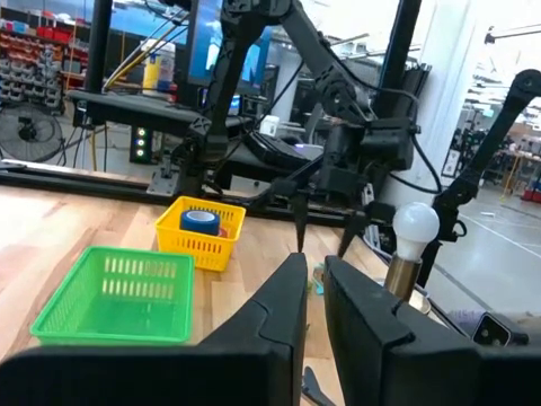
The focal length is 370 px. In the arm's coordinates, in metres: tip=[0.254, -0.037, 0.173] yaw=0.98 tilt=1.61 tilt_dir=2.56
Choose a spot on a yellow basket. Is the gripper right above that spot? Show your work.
Yellow basket: at (209, 248)
Where the gripper would land: below the image
Error right in the image ≈ -0.079 m
Error up in the image ≈ 0.394 m
Image right, in the arm's axes = (cos(yaw), sin(yaw)) = (cos(0.98), sin(0.98)) = (0.557, 0.830)
Image up, in the arm's axes = (-sin(yaw), cos(yaw)) = (-0.830, 0.557)
Move = error right × image right + error up × image up = -0.079 × (0.557, 0.830) + 0.394 × (-0.830, 0.557) = (-0.371, 0.154) m
Target = tip + move = (0.254, -0.037) + (-0.371, 0.154) = (-0.117, 0.117) m
Length of the move = √((-0.371)² + 0.154²) = 0.402 m
Lined up (within 0.02 m)? 0.402 ≥ 0.02, so no
